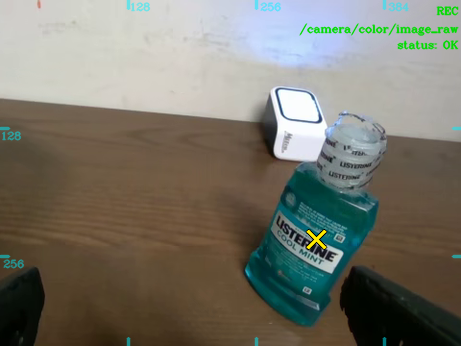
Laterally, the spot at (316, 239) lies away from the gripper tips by 9.2 cm to the right.
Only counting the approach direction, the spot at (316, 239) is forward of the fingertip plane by 11.3 cm.
